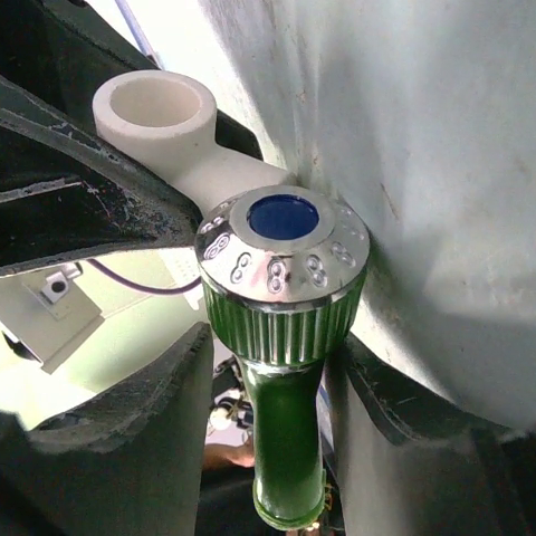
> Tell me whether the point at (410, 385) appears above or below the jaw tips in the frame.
below
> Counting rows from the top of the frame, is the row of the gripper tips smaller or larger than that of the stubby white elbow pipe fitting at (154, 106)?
larger
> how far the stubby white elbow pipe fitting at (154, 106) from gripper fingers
7.3cm
